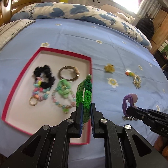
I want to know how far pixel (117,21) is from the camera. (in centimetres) 67.7 centimeters.
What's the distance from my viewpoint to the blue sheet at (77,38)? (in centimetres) 39.8 centimeters.
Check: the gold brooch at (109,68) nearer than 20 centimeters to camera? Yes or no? No.
